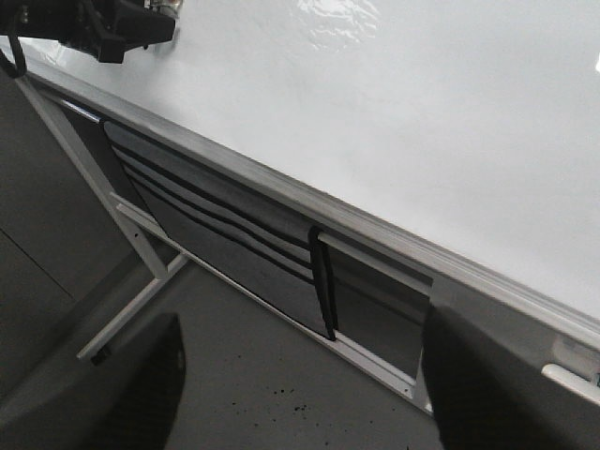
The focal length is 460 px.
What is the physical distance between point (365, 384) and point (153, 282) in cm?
63.2

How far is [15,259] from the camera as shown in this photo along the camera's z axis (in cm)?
99.6

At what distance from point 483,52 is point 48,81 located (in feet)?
1.707

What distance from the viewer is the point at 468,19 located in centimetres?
28.7

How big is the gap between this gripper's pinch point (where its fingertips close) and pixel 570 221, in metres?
0.232

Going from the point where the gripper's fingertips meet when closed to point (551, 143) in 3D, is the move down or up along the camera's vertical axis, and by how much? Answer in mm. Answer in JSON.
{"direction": "up", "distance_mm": 74}

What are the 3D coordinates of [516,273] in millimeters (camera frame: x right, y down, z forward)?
(142, 39, 309)

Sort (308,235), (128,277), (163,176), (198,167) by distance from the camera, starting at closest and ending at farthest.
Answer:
(308,235)
(198,167)
(163,176)
(128,277)

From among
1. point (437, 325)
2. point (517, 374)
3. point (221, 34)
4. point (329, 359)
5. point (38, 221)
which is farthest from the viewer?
point (329, 359)

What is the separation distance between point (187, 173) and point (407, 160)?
35.4 centimetres

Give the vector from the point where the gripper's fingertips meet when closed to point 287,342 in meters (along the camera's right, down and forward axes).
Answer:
(-0.044, 0.299, 1.076)

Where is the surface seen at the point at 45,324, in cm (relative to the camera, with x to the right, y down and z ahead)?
(-64.6, 27.4, 115.7)

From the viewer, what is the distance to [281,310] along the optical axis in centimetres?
77.2

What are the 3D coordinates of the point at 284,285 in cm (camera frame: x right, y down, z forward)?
(-2.8, 10.1, 66.0)

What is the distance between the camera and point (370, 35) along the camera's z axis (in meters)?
0.328

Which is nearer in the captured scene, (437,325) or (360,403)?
(437,325)

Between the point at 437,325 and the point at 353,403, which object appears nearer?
the point at 437,325

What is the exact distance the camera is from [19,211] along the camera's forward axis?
94.5 cm

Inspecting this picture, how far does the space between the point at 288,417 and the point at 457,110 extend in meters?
0.957

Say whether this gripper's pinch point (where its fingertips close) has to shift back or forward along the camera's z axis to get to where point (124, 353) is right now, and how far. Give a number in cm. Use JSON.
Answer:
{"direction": "back", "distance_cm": 2.8}

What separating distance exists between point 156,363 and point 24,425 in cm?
2.7

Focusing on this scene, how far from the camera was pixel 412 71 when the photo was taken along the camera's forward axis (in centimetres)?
31.6

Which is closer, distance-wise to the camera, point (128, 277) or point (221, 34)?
point (221, 34)

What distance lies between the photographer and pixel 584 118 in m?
0.264

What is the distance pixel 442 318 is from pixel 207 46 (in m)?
0.379

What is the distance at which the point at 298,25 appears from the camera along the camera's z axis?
1.181ft

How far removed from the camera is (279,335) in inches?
47.56
